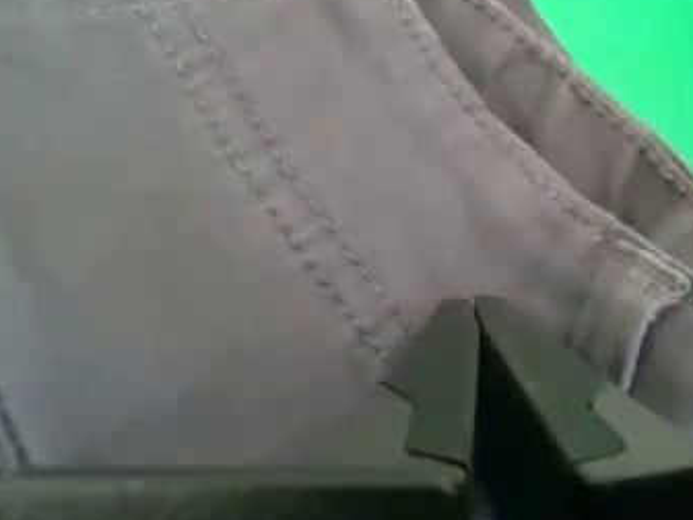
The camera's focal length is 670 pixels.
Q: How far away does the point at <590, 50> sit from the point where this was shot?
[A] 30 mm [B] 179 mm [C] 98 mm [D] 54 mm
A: B
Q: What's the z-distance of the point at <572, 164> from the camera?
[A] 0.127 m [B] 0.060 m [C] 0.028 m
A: A
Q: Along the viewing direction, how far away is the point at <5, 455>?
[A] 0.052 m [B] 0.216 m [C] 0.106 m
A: C
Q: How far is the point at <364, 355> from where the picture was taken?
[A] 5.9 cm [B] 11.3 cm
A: B
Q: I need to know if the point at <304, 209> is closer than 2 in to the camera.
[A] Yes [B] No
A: B
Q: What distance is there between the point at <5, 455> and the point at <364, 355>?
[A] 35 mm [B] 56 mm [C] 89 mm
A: B
